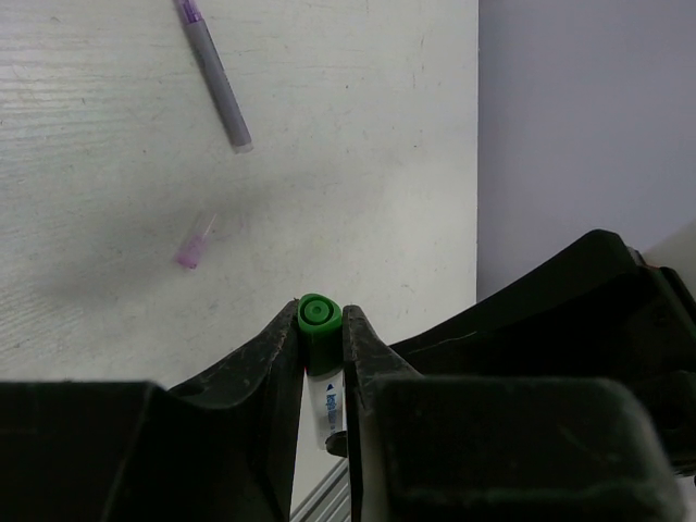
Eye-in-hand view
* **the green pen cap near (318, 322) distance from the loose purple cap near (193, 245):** 6.6 in
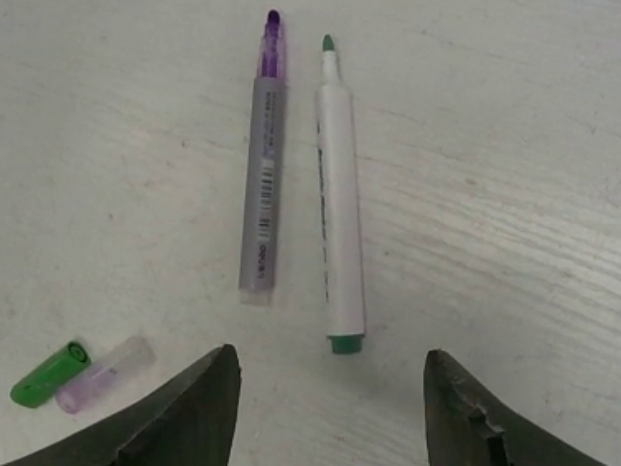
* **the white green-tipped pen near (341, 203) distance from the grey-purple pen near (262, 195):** 1.1 in
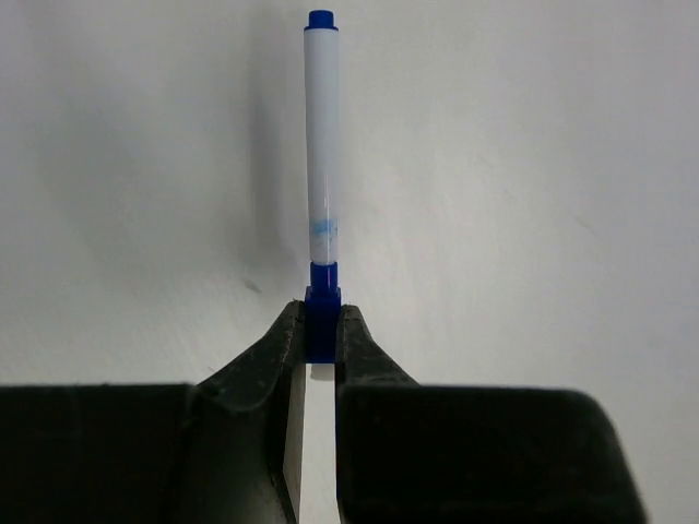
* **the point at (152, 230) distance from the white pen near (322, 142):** 3.1 in
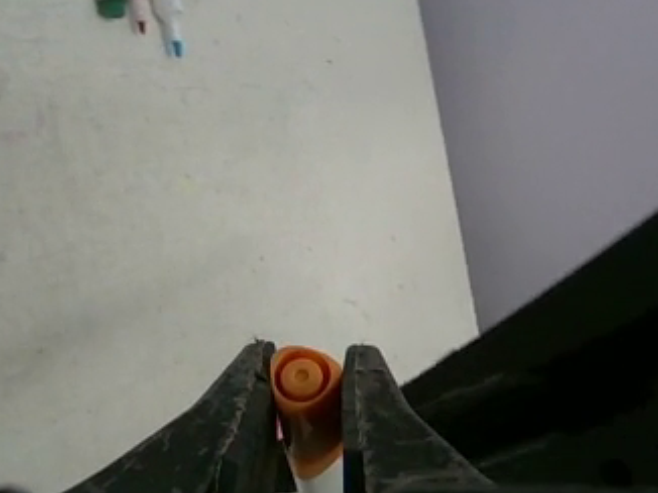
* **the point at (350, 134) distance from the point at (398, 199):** 3.2 in
